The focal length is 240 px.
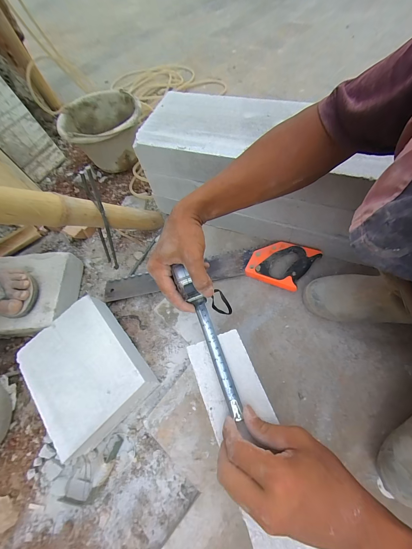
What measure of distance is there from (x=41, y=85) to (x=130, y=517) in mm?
1446

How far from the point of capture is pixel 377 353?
474 mm

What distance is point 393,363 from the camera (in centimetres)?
46.5

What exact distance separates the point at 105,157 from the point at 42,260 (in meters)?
0.39

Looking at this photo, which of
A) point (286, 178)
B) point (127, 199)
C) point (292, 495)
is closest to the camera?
point (292, 495)

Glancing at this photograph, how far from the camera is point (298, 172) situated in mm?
320

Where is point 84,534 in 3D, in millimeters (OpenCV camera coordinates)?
(-221, 473, 440)

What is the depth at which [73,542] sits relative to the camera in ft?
1.44

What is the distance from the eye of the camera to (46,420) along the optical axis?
0.46 metres

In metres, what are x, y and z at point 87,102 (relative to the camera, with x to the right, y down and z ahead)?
(-0.416, -0.600, 0.848)

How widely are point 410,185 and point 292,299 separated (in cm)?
39.2

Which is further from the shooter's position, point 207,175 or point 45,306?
point 45,306

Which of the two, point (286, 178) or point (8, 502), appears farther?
point (8, 502)

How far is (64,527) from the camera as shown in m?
0.45

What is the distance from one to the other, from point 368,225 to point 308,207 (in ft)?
1.01

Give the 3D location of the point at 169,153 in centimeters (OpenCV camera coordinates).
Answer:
(-7.6, -25.5, 50.9)

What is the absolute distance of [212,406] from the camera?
0.29 meters

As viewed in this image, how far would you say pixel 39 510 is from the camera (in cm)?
47.1

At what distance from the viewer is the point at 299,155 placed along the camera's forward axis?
30.5 centimetres

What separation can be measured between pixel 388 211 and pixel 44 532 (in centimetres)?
74.2

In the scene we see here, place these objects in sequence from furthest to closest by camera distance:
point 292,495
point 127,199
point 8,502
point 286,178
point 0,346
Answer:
point 127,199
point 0,346
point 8,502
point 286,178
point 292,495

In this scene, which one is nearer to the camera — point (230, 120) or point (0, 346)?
point (230, 120)

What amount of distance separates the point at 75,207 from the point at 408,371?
0.70 meters
